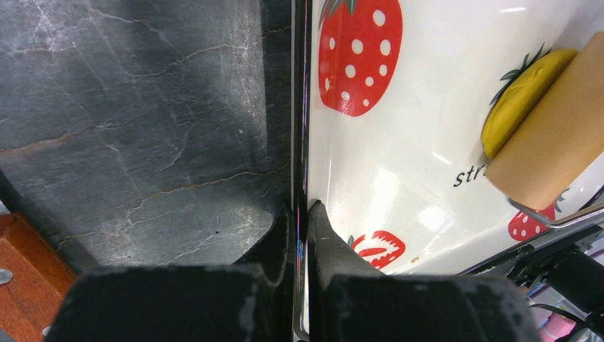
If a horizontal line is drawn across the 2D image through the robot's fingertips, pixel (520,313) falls below it.
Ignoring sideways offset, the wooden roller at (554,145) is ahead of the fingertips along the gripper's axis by 3.7 centimeters.
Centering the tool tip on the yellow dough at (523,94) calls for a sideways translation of 12.4 centimeters right.
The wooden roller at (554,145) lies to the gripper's right.
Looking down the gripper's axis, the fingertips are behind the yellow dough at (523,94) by 6.2 centimeters.
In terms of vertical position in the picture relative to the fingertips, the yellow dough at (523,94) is further up.
